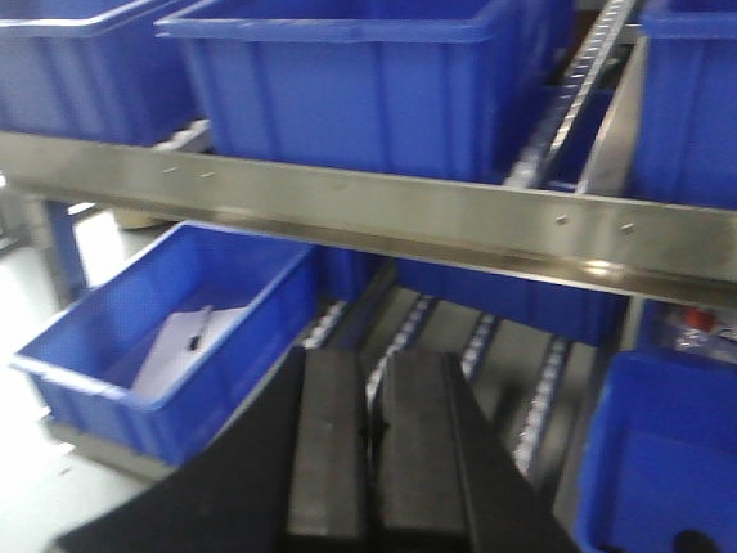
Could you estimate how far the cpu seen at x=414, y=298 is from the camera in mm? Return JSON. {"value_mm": null}
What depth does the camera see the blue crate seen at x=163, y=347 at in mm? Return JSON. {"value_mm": 1317}
